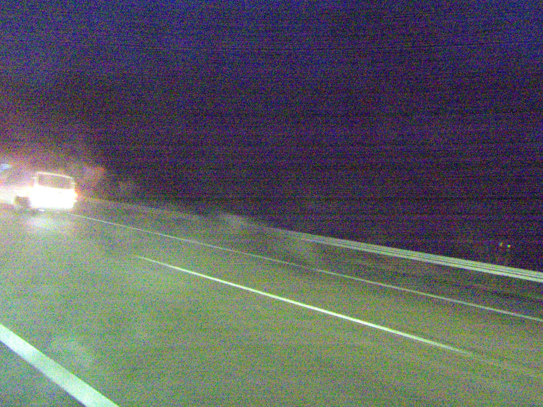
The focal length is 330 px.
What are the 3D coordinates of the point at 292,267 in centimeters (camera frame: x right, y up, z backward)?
(64, -187, -1014)

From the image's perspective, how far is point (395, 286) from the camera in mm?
8552

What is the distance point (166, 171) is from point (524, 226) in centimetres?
3036

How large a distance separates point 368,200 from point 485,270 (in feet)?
27.3

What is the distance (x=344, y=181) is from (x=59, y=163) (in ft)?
119

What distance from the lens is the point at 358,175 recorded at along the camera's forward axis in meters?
18.0

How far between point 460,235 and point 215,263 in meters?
14.0

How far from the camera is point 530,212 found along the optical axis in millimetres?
15538

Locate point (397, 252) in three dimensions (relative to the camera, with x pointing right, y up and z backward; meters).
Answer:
(4.71, -1.76, -12.28)

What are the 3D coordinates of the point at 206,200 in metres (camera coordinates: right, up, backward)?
(-7.58, 0.36, -39.59)

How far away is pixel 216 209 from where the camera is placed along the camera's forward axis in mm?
25286

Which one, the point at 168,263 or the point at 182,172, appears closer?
the point at 168,263

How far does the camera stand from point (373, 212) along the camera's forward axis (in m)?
18.4

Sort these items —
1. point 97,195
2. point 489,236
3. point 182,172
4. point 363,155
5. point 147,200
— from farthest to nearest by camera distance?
point 363,155
point 97,195
point 147,200
point 182,172
point 489,236

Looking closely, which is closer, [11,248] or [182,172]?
[11,248]

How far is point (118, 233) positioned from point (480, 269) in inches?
491

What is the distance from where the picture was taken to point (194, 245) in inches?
489

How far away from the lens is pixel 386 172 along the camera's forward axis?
62.8 ft

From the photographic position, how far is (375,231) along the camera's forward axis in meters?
18.6

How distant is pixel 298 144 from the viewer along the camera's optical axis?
2092 cm

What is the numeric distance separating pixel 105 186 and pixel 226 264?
3398 centimetres

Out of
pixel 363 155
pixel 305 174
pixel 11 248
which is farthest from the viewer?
pixel 363 155
